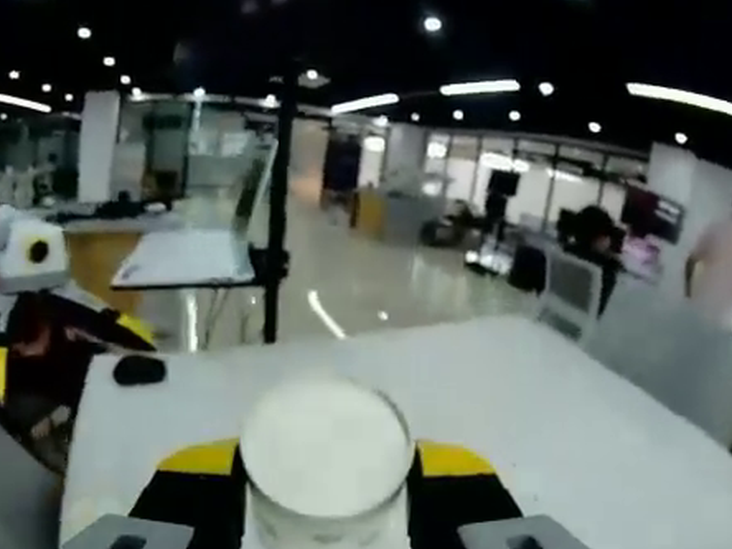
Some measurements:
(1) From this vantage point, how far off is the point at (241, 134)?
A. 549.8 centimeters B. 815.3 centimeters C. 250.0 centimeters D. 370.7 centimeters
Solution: A.
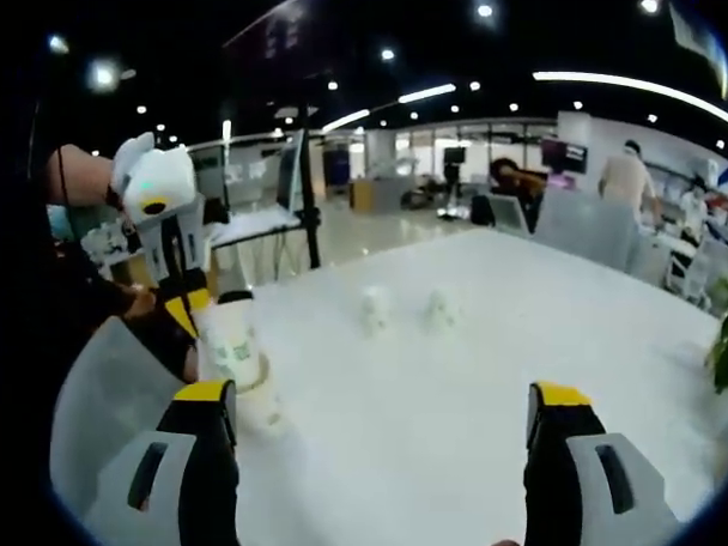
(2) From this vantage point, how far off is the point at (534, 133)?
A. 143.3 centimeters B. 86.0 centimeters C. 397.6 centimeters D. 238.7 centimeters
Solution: C.
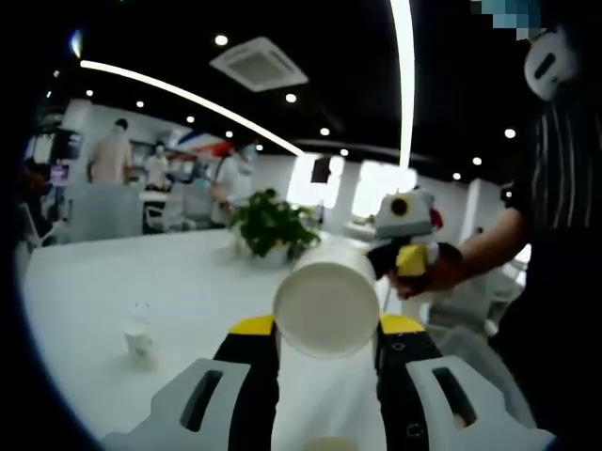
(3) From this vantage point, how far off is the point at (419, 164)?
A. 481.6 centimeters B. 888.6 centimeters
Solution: A.
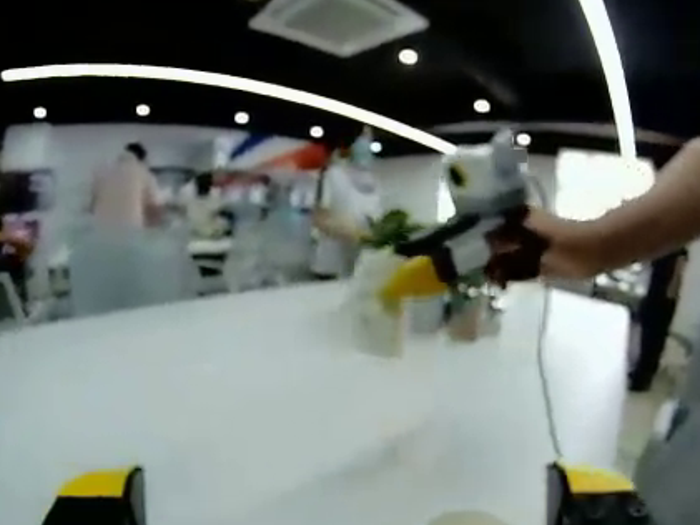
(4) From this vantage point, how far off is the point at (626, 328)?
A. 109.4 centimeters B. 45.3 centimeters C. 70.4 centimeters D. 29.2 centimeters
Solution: A.
